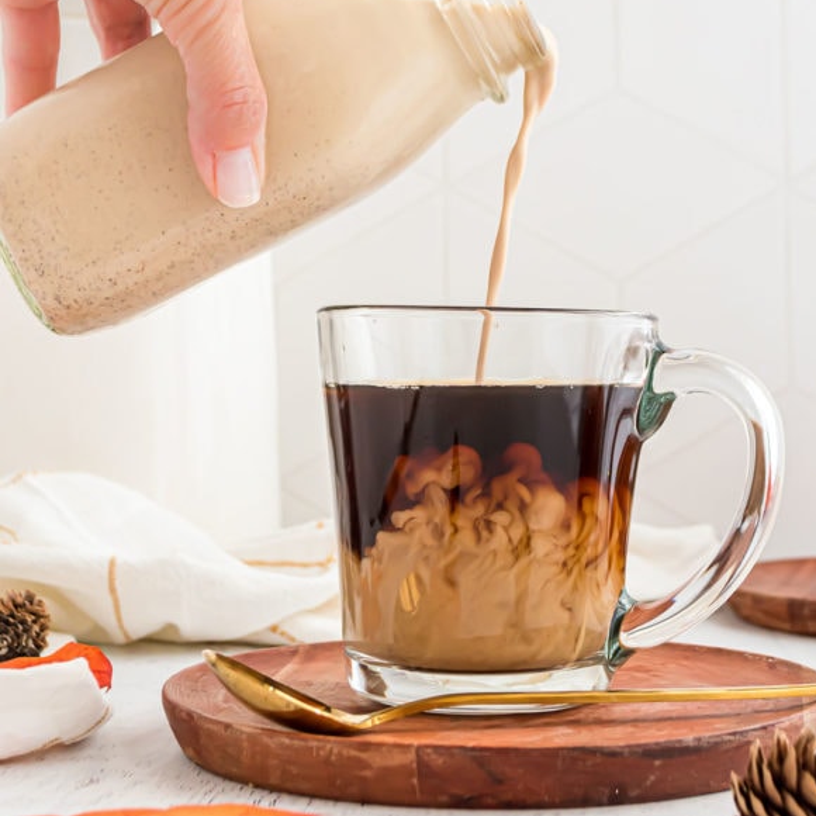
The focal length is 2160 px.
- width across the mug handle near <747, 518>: 4 cm
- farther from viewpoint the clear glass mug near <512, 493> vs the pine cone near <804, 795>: the clear glass mug
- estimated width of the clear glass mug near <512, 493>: 12 cm
